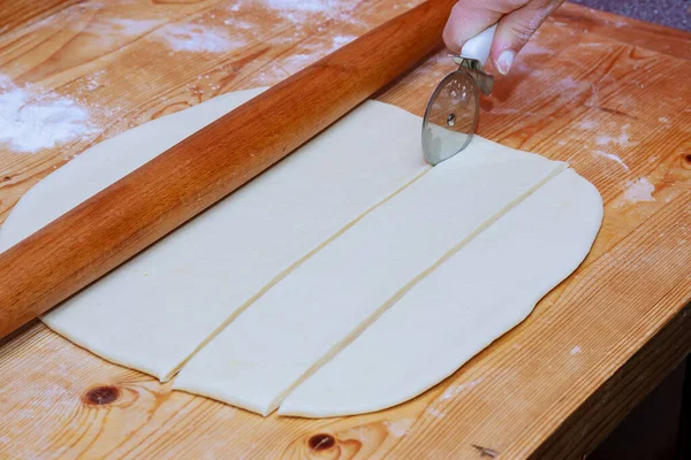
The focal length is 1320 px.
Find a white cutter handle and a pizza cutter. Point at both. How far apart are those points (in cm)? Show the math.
White cutter handle: pixel (479, 46), depth: about 100.9 cm
Pizza cutter: pixel (457, 101), depth: about 103.7 cm
Difference across the image: about 4.2 cm
Depth difference = 103.7 - 100.9 = 2.8 cm
Total distance = sqrt(difference across the image^2 + depth difference^2) = sqrt(4.2^2 + 2.8^2) = 5.0 cm
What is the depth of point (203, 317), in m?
0.89
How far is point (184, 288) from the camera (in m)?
0.92
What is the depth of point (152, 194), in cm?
94.0
